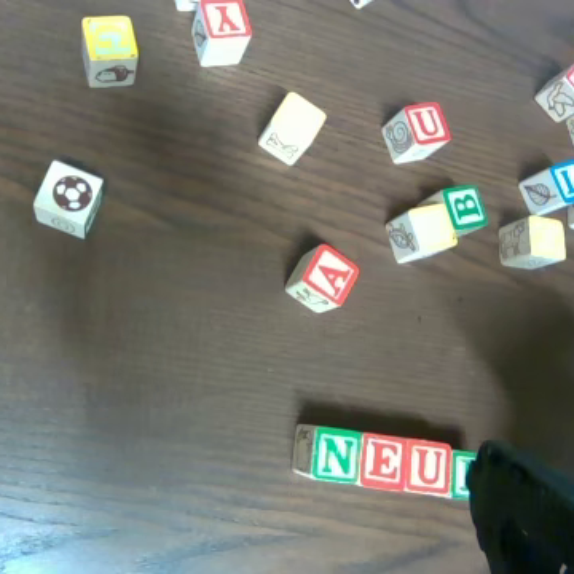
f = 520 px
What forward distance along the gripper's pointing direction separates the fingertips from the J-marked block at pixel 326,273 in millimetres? approximately 218 mm
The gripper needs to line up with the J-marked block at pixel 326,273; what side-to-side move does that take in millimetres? 68 mm to the right
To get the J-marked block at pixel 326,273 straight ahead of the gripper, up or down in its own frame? down
